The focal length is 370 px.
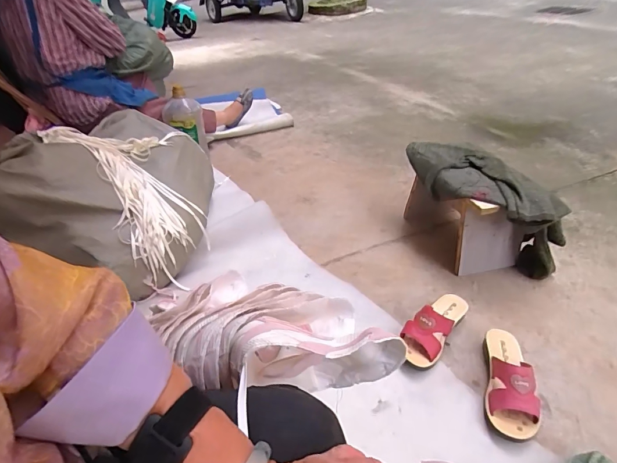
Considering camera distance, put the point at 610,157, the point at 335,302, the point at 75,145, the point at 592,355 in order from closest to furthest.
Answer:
the point at 335,302 → the point at 592,355 → the point at 75,145 → the point at 610,157

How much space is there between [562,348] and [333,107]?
5.732ft

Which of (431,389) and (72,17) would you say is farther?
(72,17)

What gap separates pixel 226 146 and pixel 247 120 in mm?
311

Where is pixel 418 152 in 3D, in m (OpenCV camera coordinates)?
(0.315, -0.228, 1.094)

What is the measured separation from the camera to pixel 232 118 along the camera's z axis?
1.869 m

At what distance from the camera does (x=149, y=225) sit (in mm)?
909

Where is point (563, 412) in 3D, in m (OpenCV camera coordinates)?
(0.467, 0.336, 0.722)

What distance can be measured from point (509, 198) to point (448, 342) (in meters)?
0.349

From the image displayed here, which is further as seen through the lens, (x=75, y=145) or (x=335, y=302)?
(x=75, y=145)

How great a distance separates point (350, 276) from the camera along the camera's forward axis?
1.017 meters

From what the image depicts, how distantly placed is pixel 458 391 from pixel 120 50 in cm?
145.3

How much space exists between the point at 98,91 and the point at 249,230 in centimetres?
72.2

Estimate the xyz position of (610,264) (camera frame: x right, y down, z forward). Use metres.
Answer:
(0.778, 0.086, 1.026)

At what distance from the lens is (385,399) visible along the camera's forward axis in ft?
2.413

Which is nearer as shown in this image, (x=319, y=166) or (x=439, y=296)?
(x=439, y=296)

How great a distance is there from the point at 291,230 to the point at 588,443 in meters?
0.856

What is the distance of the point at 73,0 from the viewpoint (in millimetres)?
1068

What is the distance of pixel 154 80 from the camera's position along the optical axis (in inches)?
69.40

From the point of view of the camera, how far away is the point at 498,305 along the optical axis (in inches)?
36.53

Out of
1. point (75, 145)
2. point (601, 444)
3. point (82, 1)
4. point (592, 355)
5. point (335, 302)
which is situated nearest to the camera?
point (335, 302)

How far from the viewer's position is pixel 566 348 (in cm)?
83.6

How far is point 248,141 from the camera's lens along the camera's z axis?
5.742ft
